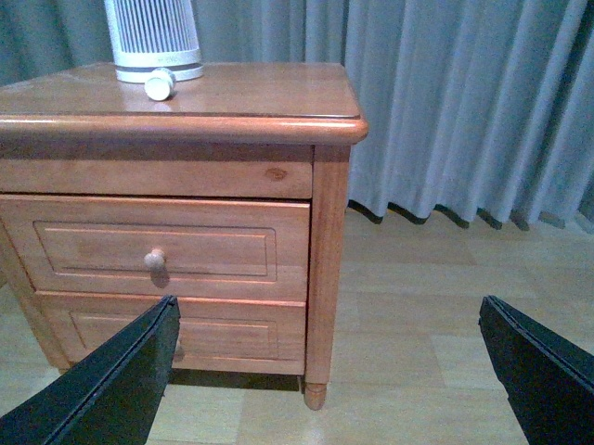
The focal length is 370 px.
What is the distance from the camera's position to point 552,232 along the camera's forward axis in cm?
108.2

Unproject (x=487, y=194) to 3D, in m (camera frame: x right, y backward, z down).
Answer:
(0.564, -1.090, -0.097)

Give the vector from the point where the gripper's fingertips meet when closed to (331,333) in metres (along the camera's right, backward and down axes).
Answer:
(0.041, -0.419, 0.127)

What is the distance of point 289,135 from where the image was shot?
359mm

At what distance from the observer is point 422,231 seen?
1095mm

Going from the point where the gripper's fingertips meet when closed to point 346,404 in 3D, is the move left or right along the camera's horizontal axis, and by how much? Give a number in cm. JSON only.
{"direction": "right", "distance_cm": 7.8}

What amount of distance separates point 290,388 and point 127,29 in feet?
2.05

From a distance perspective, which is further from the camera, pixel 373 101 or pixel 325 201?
pixel 373 101

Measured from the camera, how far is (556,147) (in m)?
0.96

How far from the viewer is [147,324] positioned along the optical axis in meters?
0.09

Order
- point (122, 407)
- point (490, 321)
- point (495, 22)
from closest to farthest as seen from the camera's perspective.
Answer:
point (122, 407) < point (490, 321) < point (495, 22)

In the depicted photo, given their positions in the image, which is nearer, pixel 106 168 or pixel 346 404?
pixel 106 168

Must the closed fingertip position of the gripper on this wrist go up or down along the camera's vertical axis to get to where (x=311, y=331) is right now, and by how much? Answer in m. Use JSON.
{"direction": "down", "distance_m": 0.123}

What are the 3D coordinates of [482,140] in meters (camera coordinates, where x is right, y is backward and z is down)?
(0.497, -0.988, -0.233)

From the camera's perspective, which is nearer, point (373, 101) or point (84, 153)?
point (84, 153)

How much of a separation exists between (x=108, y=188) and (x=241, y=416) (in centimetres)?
43.3

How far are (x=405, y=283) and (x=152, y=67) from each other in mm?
711

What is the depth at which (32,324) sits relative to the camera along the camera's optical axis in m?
0.55

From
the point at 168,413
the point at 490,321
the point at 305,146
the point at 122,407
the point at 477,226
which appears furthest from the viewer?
the point at 477,226

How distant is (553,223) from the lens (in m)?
1.12

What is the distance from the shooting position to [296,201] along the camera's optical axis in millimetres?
418

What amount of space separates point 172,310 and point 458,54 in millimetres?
988

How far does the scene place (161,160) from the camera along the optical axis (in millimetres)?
397

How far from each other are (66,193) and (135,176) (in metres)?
0.10

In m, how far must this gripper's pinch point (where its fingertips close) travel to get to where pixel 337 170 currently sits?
0.30

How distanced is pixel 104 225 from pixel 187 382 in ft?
1.21

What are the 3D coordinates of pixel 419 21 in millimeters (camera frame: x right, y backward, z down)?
(290, -868, -487)
